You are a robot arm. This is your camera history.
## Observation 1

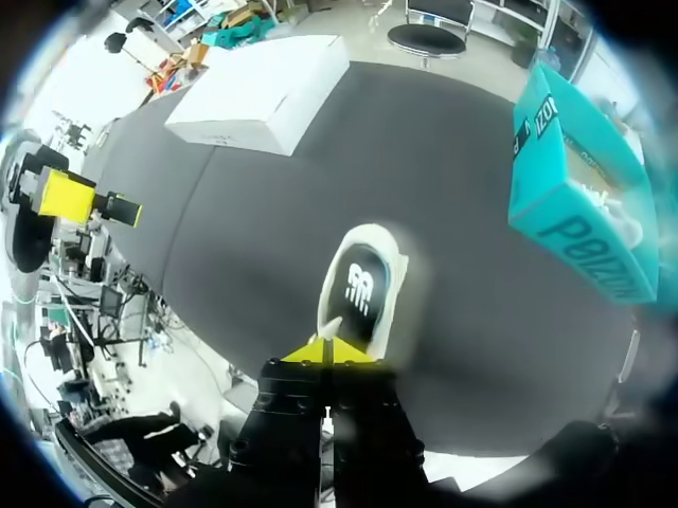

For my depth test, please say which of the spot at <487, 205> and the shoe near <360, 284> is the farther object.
The spot at <487, 205>
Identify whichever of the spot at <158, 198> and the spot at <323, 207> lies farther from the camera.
The spot at <158, 198>
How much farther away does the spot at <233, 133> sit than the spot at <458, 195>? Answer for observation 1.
~5.8 centimetres
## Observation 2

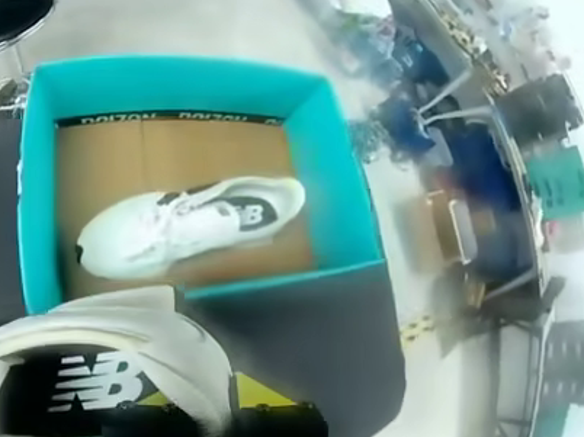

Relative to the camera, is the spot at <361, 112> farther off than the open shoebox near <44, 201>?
Yes
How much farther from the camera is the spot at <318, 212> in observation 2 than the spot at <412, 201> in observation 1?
18.8 centimetres
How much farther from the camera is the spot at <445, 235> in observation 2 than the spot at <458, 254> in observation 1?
158.0 centimetres
